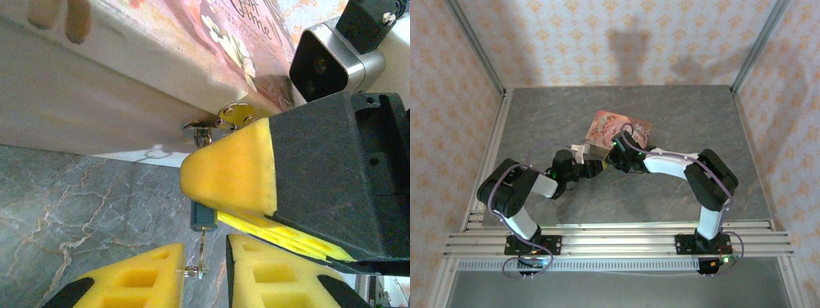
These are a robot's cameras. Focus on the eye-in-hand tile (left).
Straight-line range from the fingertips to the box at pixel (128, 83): 0.064 meters.
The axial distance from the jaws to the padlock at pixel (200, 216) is 0.009 meters.
